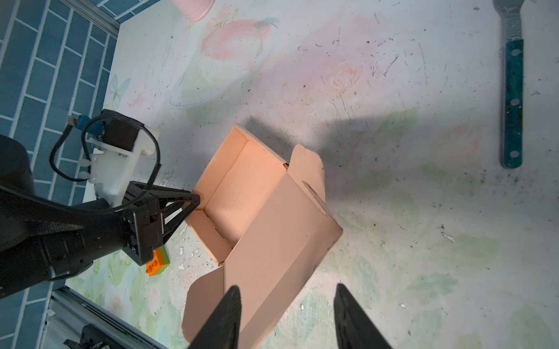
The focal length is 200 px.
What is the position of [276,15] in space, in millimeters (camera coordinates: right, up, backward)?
(-13, 269, -338)

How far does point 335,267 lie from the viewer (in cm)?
23.5

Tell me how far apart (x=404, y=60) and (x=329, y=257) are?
242 millimetres

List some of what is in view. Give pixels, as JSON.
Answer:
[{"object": "lid", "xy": [281, 238]}]

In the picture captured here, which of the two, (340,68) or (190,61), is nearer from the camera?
(340,68)

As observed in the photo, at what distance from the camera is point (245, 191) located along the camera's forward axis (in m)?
0.30

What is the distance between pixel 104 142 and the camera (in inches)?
8.07

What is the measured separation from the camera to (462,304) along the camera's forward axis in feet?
0.60

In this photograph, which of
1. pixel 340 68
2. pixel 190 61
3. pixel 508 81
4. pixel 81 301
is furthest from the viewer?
pixel 81 301

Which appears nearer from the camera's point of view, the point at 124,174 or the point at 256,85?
the point at 124,174

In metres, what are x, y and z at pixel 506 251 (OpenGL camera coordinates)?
(0.199, -0.057, -0.176)

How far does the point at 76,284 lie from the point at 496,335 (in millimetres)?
771

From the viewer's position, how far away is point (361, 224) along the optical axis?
23.0 centimetres

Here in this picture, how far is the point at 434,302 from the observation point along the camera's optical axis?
0.19 metres

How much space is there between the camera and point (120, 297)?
1.316 feet

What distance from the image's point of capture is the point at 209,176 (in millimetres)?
310

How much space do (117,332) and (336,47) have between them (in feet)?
2.01

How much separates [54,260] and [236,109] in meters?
0.28
